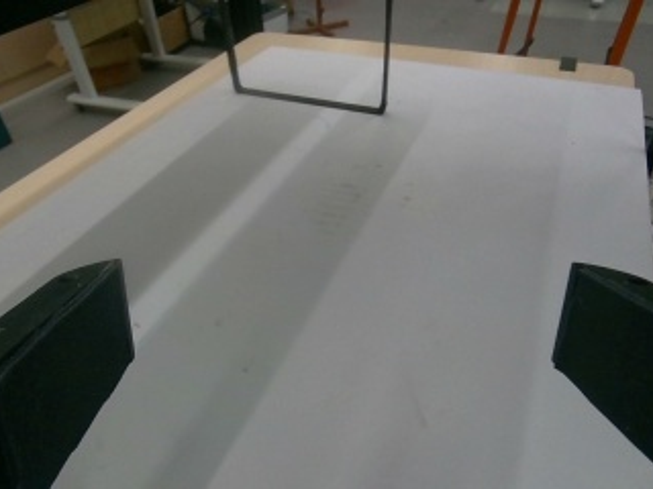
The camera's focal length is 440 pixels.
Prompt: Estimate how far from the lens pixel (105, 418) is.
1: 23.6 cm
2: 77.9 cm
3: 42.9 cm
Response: 1: 23.6 cm

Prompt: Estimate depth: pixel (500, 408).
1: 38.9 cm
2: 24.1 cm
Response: 2: 24.1 cm

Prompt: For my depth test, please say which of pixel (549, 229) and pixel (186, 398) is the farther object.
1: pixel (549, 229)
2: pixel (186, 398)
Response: 1: pixel (549, 229)

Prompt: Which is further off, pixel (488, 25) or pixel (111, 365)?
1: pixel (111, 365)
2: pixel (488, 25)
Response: 2: pixel (488, 25)

